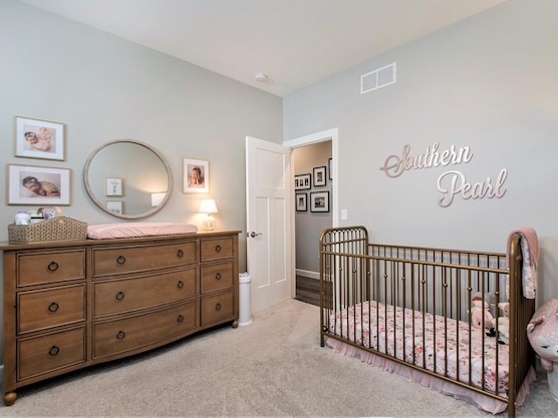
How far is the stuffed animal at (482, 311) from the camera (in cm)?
193.7
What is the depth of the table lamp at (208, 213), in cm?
278.9
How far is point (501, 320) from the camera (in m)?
1.763
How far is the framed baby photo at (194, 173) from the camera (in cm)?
284.8
